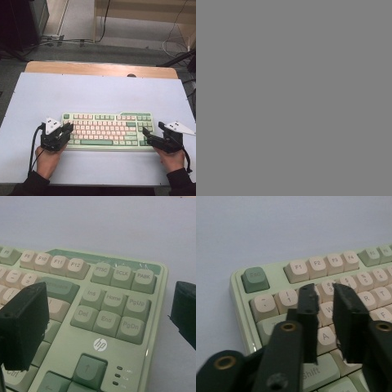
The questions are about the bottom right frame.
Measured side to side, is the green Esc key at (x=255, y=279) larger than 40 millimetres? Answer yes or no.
No.
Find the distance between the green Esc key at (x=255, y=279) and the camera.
143 millimetres.
